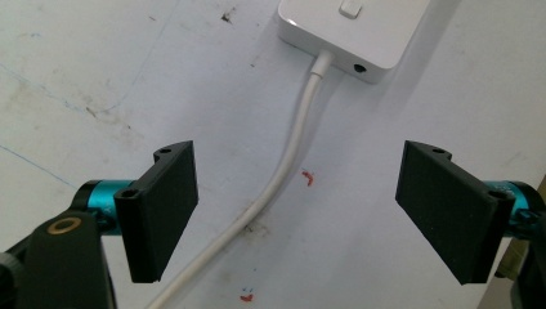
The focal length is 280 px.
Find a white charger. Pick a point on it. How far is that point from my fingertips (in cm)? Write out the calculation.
Where the fingertips would meet: at (296, 173), depth ≈ 11.4 cm
White charger: at (362, 28), depth ≈ 17.8 cm
Ahead = object depth - fingertip depth = 17.8 - 11.4 = 6.4 cm
Right of the fingertips ≈ 4.8 cm
Down from the fingertips ≈ -8.8 cm
Straight-line distance = √(ahead² + right² + down²) = √(6.4² + 4.8² + (-8.8)²) = 11.9 cm
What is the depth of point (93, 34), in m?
0.22
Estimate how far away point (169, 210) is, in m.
0.09
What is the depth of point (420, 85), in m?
0.20
